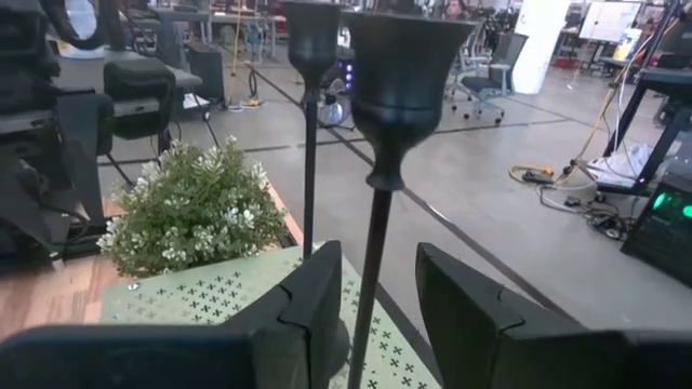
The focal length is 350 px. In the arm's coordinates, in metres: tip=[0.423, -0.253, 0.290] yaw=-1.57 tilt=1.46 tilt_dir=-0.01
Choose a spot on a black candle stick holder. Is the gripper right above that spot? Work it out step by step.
Black candle stick holder: at (404, 47)
Going straight down, the gripper lands at: (379, 255)
Gap right in the image ≈ -0.003 m
Gap up in the image ≈ -0.003 m
Image right, in the arm's axes = (cos(yaw), sin(yaw)) = (cos(-1.57), sin(-1.57)) = (0.001, -1.000)
Image up, in the arm's axes = (-sin(yaw), cos(yaw)) = (1.000, 0.001)
Move = gap right * image right + gap up * image up = -0.003 * (0.001, -1.000) + (-0.003) * (1.000, 0.001) = (-0.003, 0.003) m
Goal = tip + move = (0.423, -0.253) + (-0.003, 0.003) = (0.420, -0.250) m
Length of the move = sqrt((-0.003)^2 + 0.003^2) = 0.004 m
Lined up (within 0.02 m)? 0.004 < 0.02, so yes
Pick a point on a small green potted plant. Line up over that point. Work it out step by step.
Small green potted plant: at (200, 219)
Going straight down, the gripper lands at: (379, 255)
Gap right in the image ≈ -0.146 m
Gap up in the image ≈ 0.214 m
Image right, in the arm's axes = (cos(yaw), sin(yaw)) = (cos(-1.57), sin(-1.57)) = (0.001, -1.000)
Image up, in the arm's axes = (-sin(yaw), cos(yaw)) = (1.000, 0.001)
Move = gap right * image right + gap up * image up = -0.146 * (0.001, -1.000) + 0.214 * (1.000, 0.001) = (0.214, 0.146) m
Goal = tip + move = (0.423, -0.253) + (0.214, 0.146) = (0.637, -0.107) m
Length of the move = sqrt(0.214^2 + 0.146^2) = 0.259 m
Already lined up (within 0.02 m)? 0.259 >= 0.02, so no
